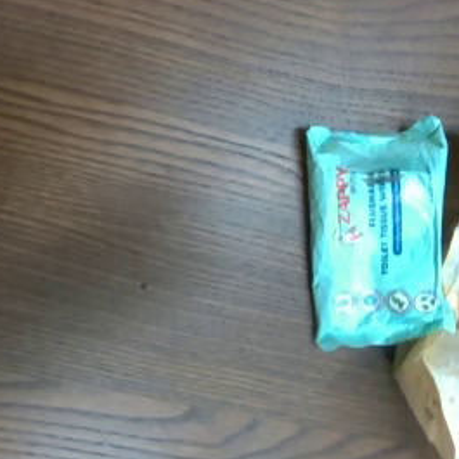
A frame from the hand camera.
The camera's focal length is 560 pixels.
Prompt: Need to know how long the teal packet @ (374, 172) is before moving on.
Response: Roughly 11.9 cm.

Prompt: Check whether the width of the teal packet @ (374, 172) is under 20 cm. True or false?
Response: true

